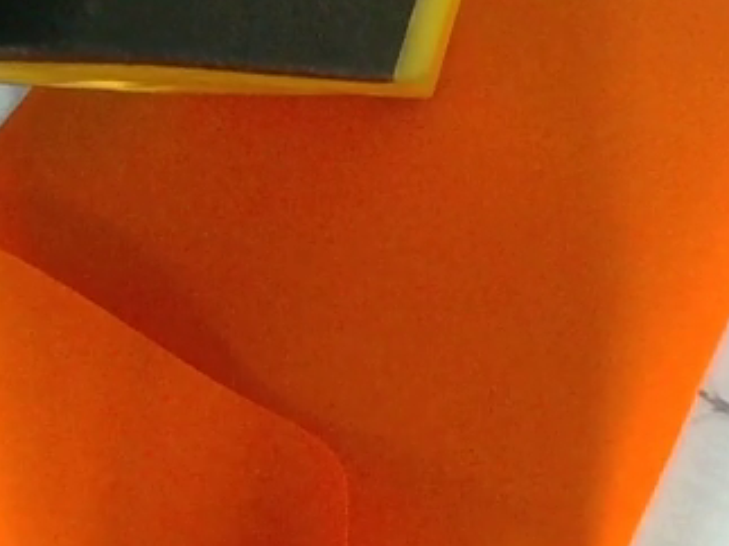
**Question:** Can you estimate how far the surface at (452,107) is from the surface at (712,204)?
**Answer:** 33 mm

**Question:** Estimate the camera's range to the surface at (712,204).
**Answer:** 107 mm

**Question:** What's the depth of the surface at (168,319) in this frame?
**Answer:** 107 mm

